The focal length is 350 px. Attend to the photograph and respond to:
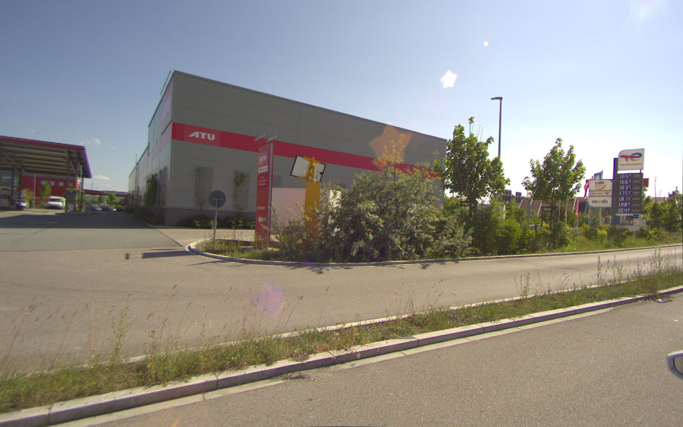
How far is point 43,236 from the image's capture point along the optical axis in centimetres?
1302

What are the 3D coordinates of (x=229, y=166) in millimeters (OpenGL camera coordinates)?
(-7687, 3204, -23571)

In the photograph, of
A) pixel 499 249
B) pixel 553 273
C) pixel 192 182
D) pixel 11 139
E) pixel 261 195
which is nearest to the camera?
pixel 553 273

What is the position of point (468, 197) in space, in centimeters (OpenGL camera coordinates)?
(524, 76, -1472)

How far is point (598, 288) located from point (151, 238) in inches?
582

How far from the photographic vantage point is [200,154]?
22.5m

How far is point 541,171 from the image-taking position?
1858 centimetres

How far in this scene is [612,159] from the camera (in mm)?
24533

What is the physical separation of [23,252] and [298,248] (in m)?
7.44

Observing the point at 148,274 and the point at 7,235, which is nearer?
the point at 148,274

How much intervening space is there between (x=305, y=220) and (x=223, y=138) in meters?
14.7

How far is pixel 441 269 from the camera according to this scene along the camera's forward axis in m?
9.40

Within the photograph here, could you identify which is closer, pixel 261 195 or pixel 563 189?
pixel 261 195

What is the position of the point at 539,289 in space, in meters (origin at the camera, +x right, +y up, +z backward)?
(3.87, -1.40, -6.95)

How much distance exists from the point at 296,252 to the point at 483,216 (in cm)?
766

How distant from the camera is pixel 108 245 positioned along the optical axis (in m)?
11.4

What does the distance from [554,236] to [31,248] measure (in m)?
20.1

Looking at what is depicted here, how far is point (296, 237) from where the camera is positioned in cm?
1186

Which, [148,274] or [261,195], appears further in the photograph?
[261,195]

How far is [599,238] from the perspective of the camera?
62.6 ft

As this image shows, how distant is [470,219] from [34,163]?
172 ft

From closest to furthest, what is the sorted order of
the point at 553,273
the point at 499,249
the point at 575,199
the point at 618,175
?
1. the point at 553,273
2. the point at 499,249
3. the point at 618,175
4. the point at 575,199

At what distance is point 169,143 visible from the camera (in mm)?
21501
